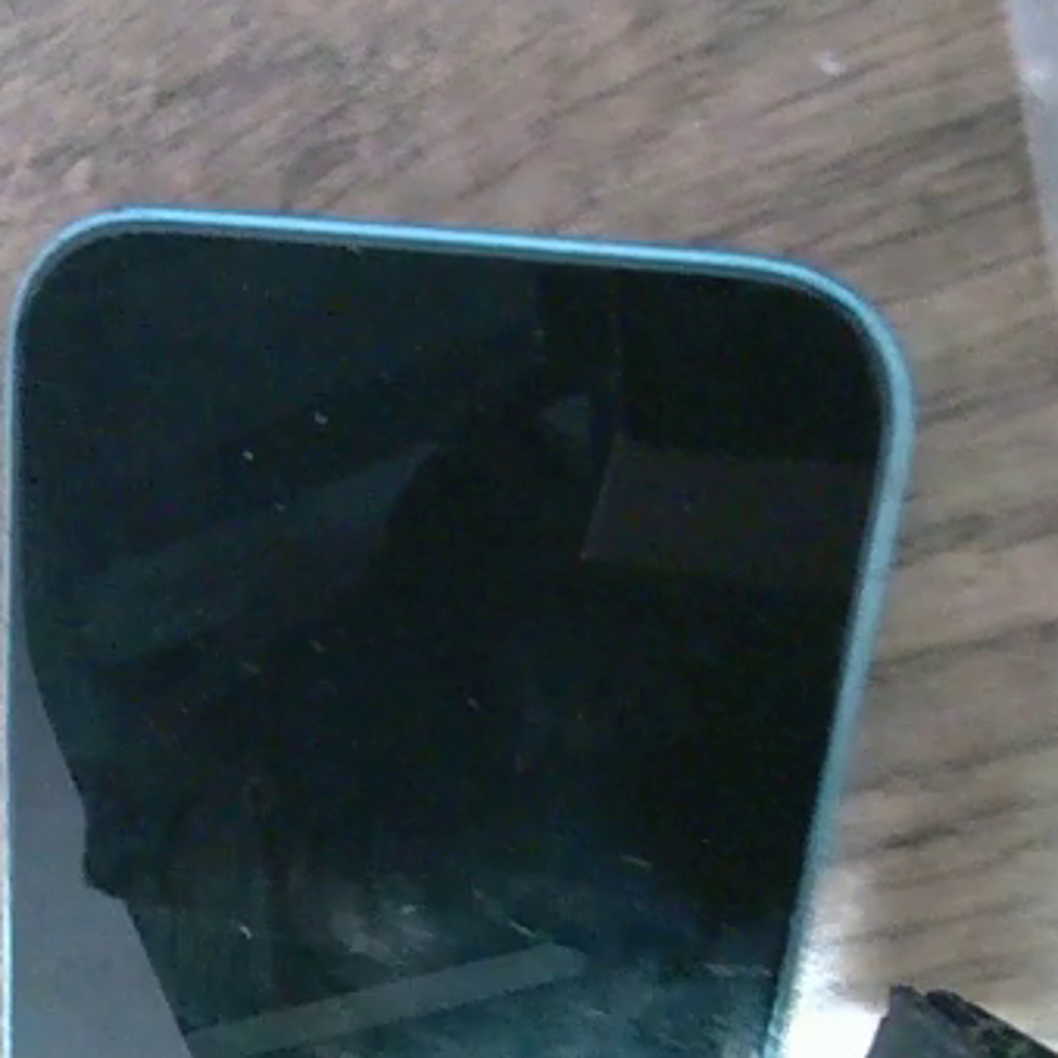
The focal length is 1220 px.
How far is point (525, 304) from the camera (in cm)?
9.2
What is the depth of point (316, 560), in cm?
10.1
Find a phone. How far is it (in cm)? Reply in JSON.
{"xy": [444, 578], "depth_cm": 9.9}
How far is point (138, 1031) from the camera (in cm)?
11.9
